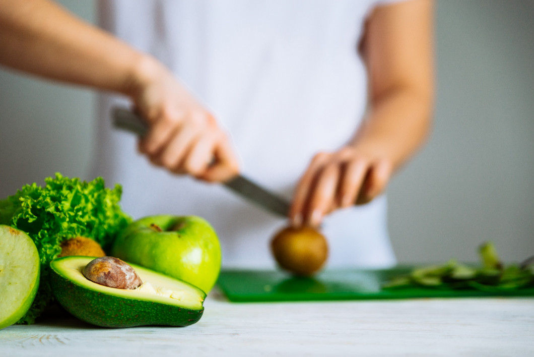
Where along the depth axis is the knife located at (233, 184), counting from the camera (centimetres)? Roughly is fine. 73 cm
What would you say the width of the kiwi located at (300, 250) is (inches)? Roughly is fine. 2 in
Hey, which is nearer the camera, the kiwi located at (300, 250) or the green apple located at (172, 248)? the green apple
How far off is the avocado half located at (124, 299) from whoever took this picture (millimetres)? 424 mm
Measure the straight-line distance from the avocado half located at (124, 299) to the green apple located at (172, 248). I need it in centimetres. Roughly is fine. 7 cm
